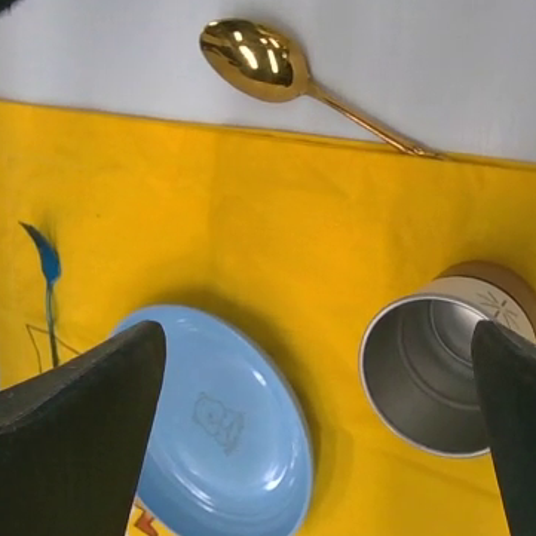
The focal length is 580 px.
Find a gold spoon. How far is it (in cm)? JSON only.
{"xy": [263, 63], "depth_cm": 33.2}
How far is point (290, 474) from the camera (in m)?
0.411
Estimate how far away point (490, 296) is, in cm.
26.3
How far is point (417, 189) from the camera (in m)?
0.324
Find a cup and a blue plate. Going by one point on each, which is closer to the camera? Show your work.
Cup: at (417, 380), depth ≈ 30.4 cm
Blue plate: at (227, 477), depth ≈ 44.9 cm
Depths: 30.4 < 44.9
Closer to the camera: cup
